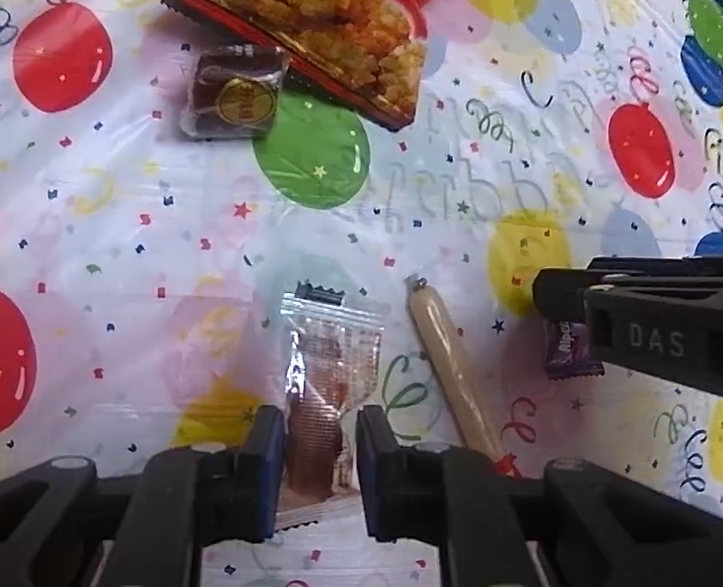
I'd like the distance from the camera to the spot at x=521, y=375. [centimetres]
24

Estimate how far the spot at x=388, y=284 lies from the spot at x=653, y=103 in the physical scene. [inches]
7

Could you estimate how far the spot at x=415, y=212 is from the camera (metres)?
0.24

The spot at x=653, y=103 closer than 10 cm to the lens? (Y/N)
N

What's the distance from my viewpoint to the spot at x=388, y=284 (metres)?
0.23

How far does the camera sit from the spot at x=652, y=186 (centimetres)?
29

